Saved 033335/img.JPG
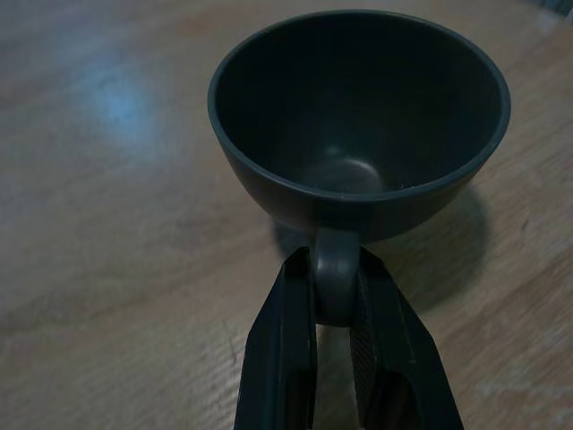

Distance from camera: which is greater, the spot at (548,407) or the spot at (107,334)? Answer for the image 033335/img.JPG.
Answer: the spot at (107,334)
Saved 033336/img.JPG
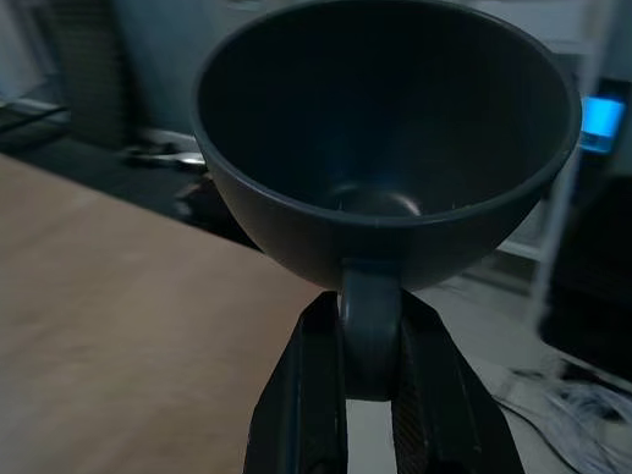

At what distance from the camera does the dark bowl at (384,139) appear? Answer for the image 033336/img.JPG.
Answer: 16.5cm
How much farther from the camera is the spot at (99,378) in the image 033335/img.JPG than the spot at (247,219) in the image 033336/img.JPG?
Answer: 4.7cm
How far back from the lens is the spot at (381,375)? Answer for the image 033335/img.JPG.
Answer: 6.6cm
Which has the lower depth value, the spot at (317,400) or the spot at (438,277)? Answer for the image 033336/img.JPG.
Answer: the spot at (317,400)
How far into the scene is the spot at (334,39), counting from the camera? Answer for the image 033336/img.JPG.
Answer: 14.9cm
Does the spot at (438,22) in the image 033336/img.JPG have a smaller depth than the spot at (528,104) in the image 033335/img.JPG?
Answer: yep
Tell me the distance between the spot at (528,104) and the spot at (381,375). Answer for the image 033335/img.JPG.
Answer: 21.4cm
